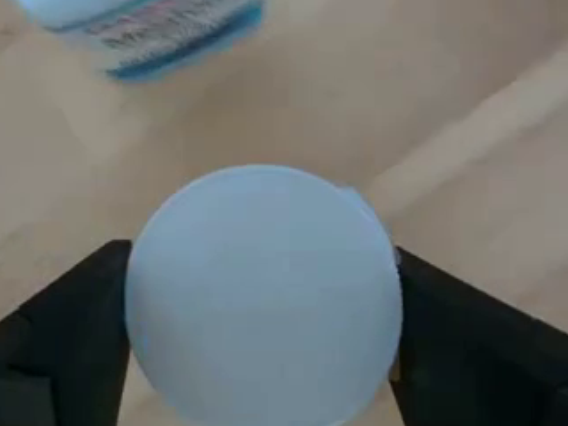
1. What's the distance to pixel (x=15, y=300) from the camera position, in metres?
roughly 0.157 metres
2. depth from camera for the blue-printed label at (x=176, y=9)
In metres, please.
roughly 0.113 metres
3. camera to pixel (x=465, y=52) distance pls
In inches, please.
roughly 6.1 inches
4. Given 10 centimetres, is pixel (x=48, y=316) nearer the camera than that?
yes
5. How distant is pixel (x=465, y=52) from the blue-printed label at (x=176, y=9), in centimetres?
roughly 8.0 centimetres
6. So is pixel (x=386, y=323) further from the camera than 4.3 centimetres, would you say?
yes
